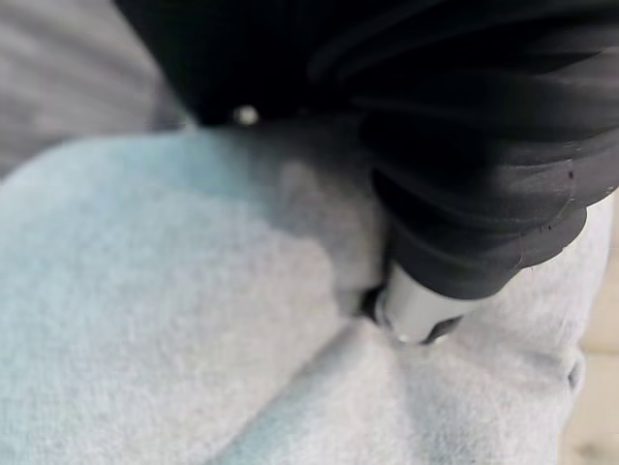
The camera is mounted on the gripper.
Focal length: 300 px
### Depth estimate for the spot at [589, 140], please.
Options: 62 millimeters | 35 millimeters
62 millimeters

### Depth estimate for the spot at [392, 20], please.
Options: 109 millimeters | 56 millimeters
56 millimeters

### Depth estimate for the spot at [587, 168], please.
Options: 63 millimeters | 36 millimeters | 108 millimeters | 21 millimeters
63 millimeters

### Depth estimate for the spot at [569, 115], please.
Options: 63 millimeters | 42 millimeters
63 millimeters

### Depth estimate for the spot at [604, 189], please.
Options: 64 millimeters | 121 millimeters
64 millimeters

